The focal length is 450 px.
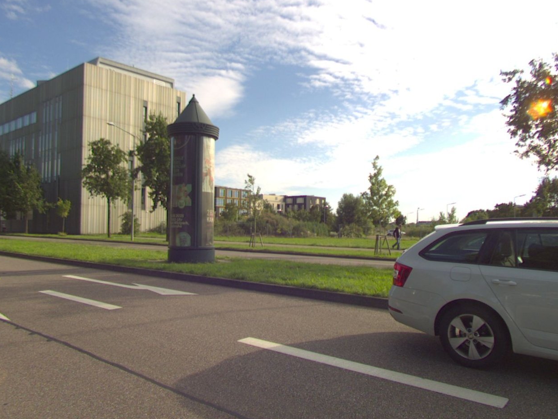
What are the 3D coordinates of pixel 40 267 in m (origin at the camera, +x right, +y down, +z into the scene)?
(-8.09, 1.90, 14.89)

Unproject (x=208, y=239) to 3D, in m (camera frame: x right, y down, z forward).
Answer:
(-2.25, 0.92, 14.19)

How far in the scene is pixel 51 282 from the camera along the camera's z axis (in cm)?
1090

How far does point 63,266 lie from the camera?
15.0m

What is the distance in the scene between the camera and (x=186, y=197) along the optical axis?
45.9 feet

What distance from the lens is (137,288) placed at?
9776 millimetres

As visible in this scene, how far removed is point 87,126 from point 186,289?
59.5 metres

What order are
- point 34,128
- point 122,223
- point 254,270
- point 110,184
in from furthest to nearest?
point 34,128 > point 122,223 > point 110,184 > point 254,270

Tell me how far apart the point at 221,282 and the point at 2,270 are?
8255mm

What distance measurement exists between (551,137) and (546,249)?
17.9 metres

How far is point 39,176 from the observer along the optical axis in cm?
5793

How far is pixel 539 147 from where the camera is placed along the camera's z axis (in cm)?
1970

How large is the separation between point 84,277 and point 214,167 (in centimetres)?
520

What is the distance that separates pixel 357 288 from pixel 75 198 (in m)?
61.7

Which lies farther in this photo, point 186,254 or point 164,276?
point 186,254

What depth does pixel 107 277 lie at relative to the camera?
1199 cm

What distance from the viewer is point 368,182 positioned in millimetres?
25043

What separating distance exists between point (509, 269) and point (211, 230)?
36.4 ft

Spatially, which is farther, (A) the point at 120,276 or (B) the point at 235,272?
(A) the point at 120,276

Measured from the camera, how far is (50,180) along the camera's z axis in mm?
67528

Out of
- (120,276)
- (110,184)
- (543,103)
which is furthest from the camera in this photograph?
(110,184)

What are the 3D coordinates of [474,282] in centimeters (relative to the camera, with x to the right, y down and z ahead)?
(193, 70, 450)

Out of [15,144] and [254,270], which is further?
[15,144]
